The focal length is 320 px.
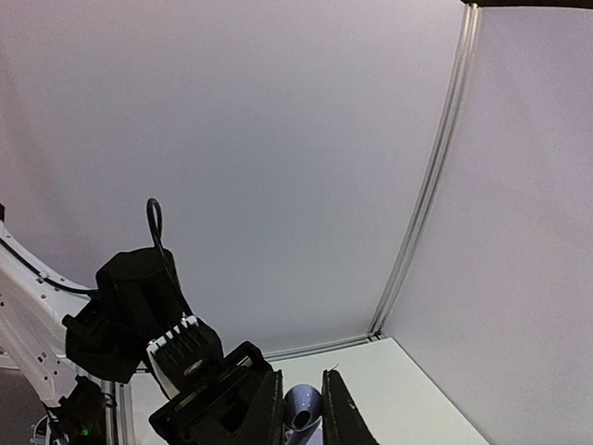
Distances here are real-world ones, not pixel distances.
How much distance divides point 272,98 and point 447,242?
1.701 feet

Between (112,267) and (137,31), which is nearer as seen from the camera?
(112,267)

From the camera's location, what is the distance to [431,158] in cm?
72.7

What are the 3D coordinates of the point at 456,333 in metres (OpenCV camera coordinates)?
(0.379, 0.267, 0.661)

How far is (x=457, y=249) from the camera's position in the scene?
67.9cm

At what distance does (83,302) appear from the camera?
26.9 cm

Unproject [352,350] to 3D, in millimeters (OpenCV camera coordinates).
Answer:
(144, 340, 779)

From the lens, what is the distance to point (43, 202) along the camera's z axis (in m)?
0.416

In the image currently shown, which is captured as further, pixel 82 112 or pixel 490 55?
pixel 490 55

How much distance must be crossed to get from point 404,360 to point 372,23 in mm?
813

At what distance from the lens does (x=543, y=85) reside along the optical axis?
45.8 cm

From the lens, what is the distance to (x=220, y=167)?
535 millimetres

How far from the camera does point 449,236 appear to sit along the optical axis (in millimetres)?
700

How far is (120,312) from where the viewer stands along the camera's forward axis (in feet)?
0.771

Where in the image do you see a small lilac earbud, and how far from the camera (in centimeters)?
[301, 406], 8.5 centimeters

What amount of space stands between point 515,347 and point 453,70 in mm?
643

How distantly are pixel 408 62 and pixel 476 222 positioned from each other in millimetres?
381

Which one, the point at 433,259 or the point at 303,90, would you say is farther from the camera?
the point at 433,259
